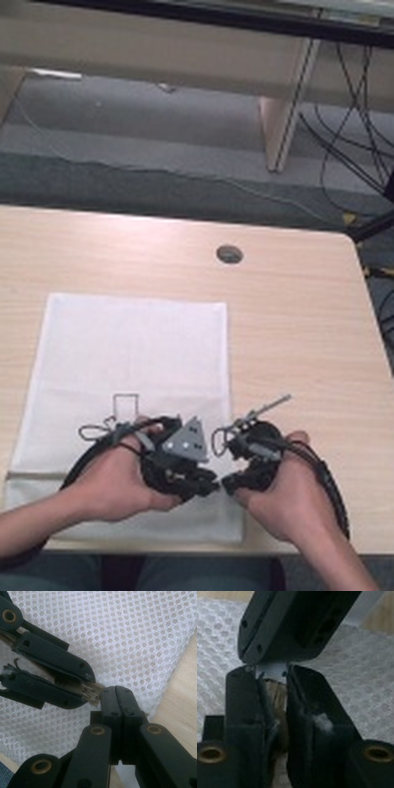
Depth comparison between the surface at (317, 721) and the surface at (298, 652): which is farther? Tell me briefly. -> The surface at (298, 652) is farther.
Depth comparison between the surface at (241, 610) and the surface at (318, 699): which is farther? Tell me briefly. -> The surface at (241, 610) is farther.
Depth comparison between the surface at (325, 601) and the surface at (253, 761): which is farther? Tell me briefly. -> The surface at (325, 601) is farther.
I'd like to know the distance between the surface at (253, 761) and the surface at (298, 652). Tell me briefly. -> Looks like 4.4 centimeters.
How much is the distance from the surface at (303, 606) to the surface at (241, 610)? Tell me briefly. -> Roughly 4.0 centimeters in a straight line.
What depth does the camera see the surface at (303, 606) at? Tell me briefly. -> 10.1 centimeters, roughly.
